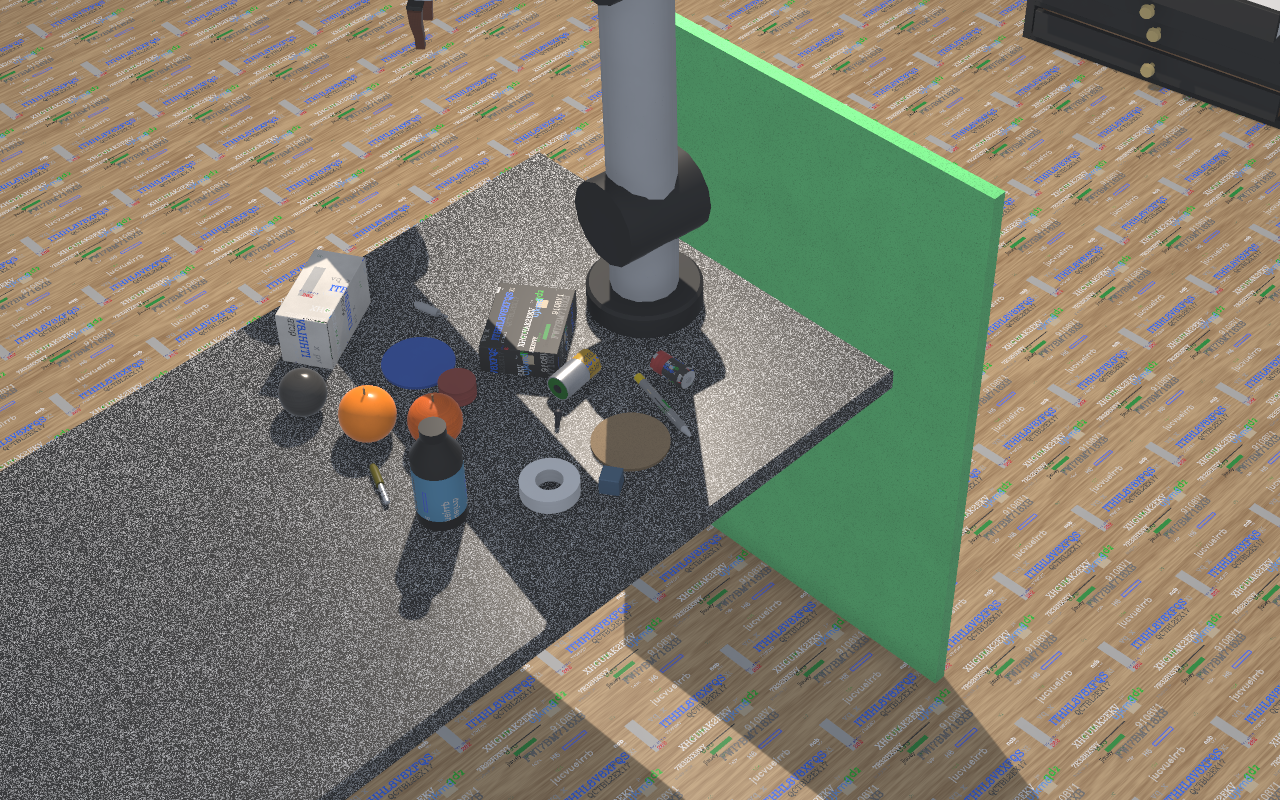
The camera sees the cylinder at (458, 385) at a depth of 2.5 metres.
The coaster at (417, 362) appears at a camera distance of 2.5 metres.
The segment joining the ball at (302, 392) and the cylinder at (458, 385) has a length of 0.2 metres.
Along the camera's viewing axis, the plug at (379, 482) is 2.4 metres out.
Looking at the spot at (343, 242) and the ball at (302, 392), what sits nearer the lens is the ball at (302, 392).
Going straight from the spot at (555, 418) to the plug at (379, 482) covers 0.2 metres.
